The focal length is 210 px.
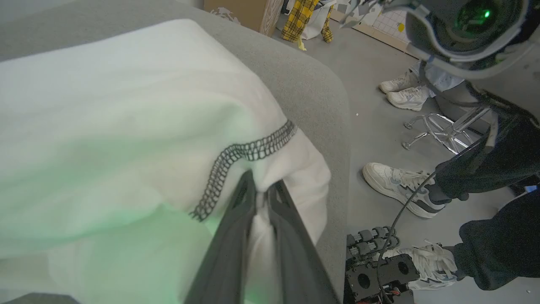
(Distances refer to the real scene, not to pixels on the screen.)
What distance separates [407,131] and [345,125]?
4.449 ft

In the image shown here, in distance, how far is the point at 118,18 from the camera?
0.984 feet

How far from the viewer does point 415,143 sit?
129.0 centimetres

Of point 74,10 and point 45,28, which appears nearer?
point 45,28

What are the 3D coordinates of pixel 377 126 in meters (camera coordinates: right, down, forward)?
(0.635, -0.202, 1.213)

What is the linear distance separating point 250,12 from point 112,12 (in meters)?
0.607

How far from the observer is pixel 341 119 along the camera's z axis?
0.284 m

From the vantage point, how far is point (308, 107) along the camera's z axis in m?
0.282

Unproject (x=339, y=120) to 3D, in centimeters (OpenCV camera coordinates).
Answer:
(9.5, -5.5, 28.0)

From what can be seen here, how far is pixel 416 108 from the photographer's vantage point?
4.972 feet

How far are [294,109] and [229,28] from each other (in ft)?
0.703

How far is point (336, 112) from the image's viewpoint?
0.952 ft

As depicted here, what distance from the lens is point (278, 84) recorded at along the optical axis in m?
0.296

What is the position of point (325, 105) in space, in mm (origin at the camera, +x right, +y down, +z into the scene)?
(79, -78, 292)

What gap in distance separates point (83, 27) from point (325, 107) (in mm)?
345

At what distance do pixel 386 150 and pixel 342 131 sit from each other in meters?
1.010

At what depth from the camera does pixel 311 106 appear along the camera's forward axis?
0.938ft

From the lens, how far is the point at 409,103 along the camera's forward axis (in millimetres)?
1515

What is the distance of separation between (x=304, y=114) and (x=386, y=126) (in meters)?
1.202
